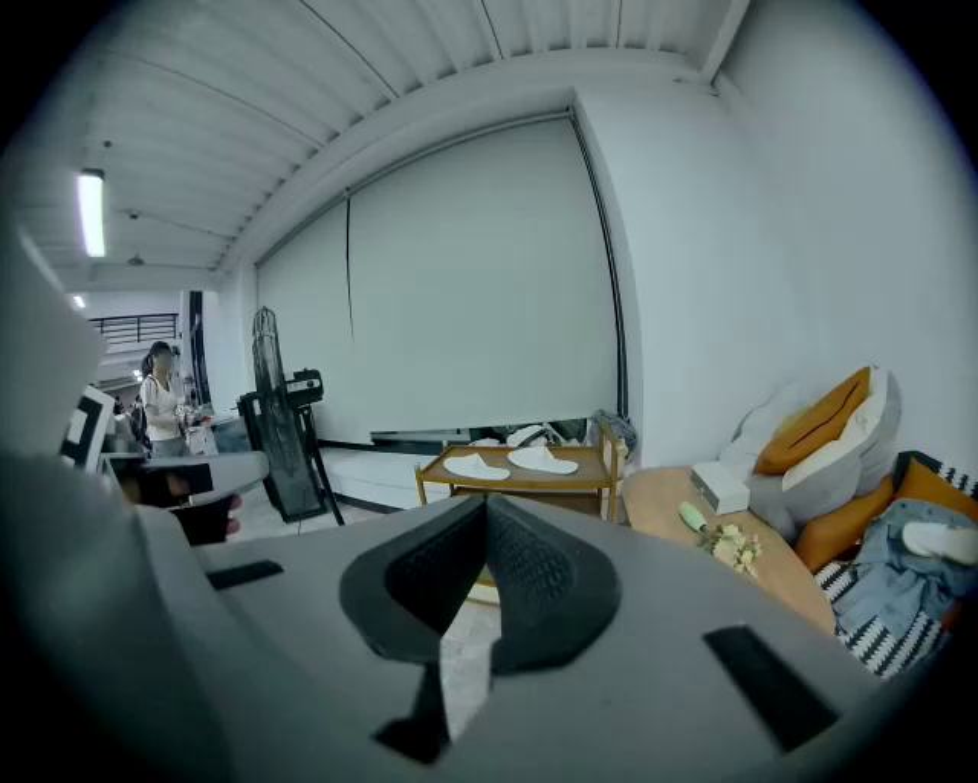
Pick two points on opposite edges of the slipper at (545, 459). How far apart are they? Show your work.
True size ≈ 24.4 cm
Endpoints: (509, 453), (576, 464)
Size in pixels = √((576 − 509)² + (464 − 453)²) = 68 px
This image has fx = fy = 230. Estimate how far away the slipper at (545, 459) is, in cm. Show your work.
Depth = focal length × true size ÷ size in pixels = 230 × 24.4 ÷ 68 = 82.5 cm
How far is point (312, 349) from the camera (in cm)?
164.2
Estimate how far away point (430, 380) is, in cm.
139.9
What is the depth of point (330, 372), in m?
1.623
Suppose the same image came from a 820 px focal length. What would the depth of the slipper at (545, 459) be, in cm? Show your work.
Depth = focal length × true size ÷ size in pixels = 820 × 24.4 ÷ 68 = 294.2 cm
